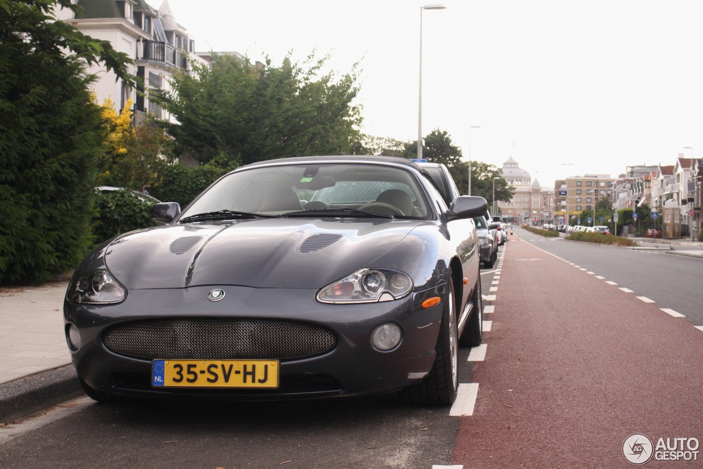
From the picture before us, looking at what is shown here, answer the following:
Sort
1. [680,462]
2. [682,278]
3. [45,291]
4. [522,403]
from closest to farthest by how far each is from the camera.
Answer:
1. [680,462]
2. [522,403]
3. [45,291]
4. [682,278]

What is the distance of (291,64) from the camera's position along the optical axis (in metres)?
20.9

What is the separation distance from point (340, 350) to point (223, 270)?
720 mm

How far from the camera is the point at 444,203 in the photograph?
6.04 metres

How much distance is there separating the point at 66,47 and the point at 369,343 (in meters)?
8.47

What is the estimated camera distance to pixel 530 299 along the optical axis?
11.5 meters

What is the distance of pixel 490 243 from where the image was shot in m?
20.1

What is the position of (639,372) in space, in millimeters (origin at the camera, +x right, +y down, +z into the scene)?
(2006, 962, 5598)

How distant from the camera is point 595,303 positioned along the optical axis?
10.9m

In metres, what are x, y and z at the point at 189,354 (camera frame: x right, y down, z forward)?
(-0.76, 0.56, 3.78)

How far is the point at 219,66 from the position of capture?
20.9 metres

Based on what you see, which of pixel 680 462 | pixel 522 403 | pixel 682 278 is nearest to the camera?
pixel 680 462

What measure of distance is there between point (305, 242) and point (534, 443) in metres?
1.53

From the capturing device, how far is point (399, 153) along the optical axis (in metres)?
64.1

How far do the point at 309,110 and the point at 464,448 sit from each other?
16.5 metres

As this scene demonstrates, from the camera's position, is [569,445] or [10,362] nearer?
[569,445]

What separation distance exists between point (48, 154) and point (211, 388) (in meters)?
7.68

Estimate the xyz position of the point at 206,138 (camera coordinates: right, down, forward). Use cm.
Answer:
(-361, -237, 1994)

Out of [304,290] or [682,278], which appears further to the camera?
[682,278]

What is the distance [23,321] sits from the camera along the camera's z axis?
7355mm

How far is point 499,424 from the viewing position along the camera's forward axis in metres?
4.15

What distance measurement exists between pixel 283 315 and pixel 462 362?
268cm

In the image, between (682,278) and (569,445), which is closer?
(569,445)
